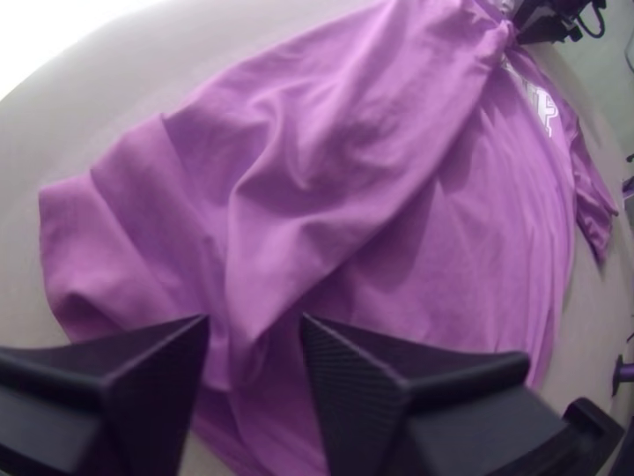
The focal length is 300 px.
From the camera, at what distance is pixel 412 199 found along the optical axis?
0.169m

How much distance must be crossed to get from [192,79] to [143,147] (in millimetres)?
78

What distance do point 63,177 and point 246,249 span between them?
126mm

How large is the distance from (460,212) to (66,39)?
0.346 metres

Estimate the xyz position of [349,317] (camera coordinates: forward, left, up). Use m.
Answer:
(0.146, -0.017, -0.039)

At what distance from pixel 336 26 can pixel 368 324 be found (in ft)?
0.734

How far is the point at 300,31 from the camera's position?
207mm

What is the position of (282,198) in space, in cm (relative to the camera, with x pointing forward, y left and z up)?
(14.3, 1.6, 1.9)

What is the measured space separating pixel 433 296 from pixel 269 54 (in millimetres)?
186

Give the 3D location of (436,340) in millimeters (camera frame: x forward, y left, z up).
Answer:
(152, -68, -54)

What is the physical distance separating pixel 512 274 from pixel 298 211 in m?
0.145

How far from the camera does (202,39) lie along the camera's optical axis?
18.3 centimetres

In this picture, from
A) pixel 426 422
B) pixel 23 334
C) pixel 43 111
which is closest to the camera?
pixel 426 422

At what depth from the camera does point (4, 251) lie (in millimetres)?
110

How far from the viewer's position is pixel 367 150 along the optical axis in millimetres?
165

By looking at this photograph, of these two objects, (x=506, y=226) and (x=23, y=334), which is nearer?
(x=23, y=334)

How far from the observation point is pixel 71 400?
1.18 inches

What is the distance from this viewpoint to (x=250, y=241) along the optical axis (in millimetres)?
130

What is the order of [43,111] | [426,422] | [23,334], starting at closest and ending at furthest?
[426,422] < [23,334] < [43,111]

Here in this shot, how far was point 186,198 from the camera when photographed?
0.127 metres

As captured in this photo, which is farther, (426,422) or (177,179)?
(177,179)

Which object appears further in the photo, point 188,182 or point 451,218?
point 451,218

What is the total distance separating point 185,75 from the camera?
0.559ft
